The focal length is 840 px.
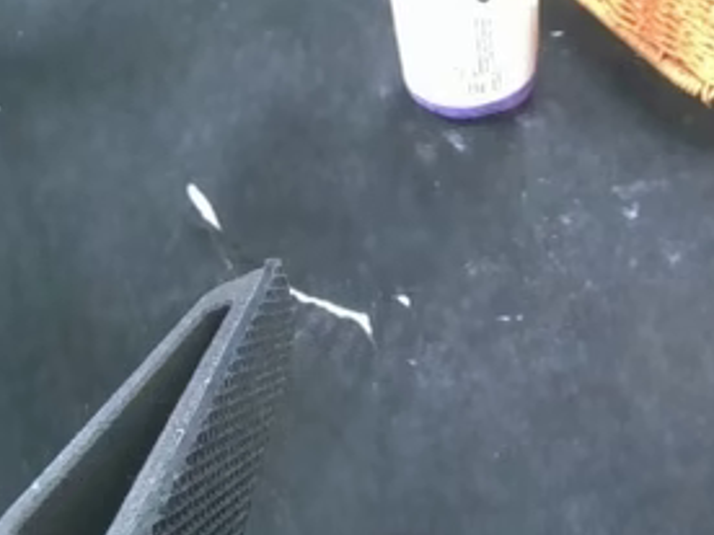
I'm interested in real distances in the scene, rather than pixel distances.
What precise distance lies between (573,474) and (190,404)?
219 mm

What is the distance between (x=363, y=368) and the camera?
0.338 meters

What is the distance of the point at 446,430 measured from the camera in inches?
12.31

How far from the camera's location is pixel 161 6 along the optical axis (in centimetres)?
50.7

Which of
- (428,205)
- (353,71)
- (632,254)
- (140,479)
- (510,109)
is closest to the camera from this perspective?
(140,479)

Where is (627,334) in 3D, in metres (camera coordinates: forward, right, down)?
(0.319, 0.106, 0.026)

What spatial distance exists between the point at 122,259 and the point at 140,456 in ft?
1.022

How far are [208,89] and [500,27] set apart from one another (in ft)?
0.530

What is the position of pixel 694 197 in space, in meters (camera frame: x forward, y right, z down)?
(0.353, 0.148, -0.032)

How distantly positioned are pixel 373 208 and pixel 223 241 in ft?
0.222

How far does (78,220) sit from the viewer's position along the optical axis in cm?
42.0

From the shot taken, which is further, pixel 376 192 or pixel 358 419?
pixel 376 192

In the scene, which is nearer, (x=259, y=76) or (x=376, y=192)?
(x=376, y=192)

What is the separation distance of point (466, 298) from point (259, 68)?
0.186m

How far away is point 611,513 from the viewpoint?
278mm

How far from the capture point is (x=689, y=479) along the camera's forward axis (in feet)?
0.912

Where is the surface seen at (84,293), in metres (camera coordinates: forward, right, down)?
(0.393, -0.114, 0.012)

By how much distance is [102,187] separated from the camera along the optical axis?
1.413 ft

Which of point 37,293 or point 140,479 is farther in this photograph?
point 37,293

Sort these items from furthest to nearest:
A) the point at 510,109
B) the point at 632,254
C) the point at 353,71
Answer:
the point at 353,71
the point at 510,109
the point at 632,254

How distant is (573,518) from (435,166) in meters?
0.181

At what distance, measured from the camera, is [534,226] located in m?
0.363

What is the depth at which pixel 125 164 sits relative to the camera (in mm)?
436
